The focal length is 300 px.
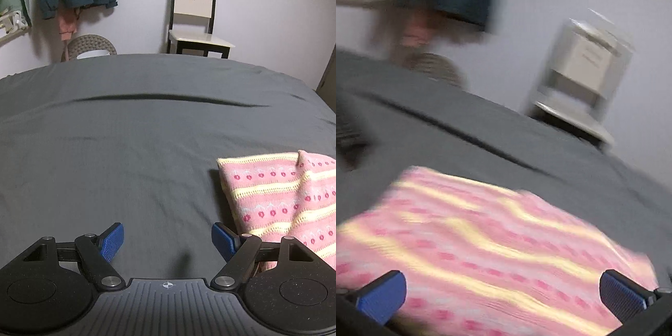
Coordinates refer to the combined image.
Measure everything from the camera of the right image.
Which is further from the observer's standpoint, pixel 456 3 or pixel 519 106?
pixel 519 106

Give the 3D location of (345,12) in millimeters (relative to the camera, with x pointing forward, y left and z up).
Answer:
(1128, 728, 747)

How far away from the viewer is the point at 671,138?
1.880 meters

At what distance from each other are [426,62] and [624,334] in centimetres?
193.3

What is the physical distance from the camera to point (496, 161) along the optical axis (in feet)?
1.577

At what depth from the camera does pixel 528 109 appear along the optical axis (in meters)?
1.883

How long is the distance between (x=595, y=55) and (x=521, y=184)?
1.492 meters

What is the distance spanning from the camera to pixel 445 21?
1689mm

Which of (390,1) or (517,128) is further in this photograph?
(390,1)

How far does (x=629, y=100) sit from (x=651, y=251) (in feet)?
5.275

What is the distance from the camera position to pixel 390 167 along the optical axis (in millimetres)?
350

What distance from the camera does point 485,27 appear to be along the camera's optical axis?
5.332 feet

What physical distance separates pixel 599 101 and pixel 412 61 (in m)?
1.178

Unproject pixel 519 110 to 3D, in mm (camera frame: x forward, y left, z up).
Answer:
(1891, -96, 365)

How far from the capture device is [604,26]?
5.406ft

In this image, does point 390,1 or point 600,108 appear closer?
point 390,1

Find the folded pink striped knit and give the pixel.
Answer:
[486,245]

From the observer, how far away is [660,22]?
1594mm
